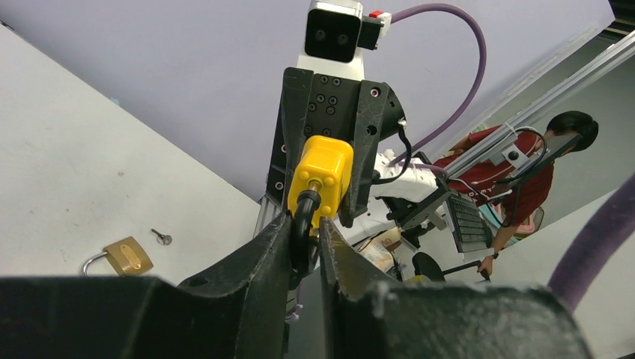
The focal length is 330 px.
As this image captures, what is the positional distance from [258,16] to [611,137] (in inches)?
111.81

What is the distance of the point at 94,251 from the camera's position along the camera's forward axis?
20.22 inches

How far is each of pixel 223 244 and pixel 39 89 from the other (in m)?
0.47

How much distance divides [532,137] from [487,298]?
0.88 m

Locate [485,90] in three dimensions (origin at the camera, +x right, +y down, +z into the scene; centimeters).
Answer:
(43.3, -23.9, 82.0)

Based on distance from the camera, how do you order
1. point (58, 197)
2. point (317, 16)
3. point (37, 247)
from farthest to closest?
point (58, 197)
point (37, 247)
point (317, 16)

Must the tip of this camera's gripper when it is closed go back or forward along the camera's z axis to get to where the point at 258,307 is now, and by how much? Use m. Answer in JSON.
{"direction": "back", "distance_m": 0.079}

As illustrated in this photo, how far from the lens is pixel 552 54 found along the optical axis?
777 millimetres

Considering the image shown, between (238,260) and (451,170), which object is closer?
(238,260)

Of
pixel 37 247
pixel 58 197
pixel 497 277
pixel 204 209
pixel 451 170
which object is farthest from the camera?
pixel 497 277

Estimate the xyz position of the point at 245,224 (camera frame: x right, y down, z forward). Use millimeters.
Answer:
(-175, 103, 813)

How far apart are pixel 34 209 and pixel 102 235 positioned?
0.10m

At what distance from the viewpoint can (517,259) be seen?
2371 millimetres

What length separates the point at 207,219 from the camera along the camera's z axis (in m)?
0.73

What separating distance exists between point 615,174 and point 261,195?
2634 mm

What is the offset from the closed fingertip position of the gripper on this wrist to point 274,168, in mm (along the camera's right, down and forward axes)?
(-28, -29, 107)

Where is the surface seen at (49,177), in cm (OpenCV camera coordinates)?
(-44.4, -1.0, 53.3)

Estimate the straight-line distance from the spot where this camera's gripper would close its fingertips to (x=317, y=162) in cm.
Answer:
3.0

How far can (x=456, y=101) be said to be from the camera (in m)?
0.83

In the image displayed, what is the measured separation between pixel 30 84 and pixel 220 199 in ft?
1.42

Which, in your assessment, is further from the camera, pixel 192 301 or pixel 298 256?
pixel 298 256

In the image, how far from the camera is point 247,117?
820 millimetres

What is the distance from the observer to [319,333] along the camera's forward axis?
0.73m

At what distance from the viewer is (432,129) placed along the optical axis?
0.88m

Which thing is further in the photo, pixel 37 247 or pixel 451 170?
pixel 451 170

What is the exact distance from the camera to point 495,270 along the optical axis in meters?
2.42

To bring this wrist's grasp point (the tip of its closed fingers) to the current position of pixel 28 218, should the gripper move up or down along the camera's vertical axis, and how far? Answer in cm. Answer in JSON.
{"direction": "down", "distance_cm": 3.4}
